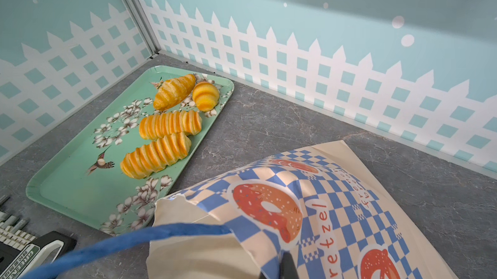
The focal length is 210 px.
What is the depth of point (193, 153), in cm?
49.8
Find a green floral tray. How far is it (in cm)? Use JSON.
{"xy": [81, 184], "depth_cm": 46.6}
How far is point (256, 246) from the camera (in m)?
0.083
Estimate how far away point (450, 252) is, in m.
0.372
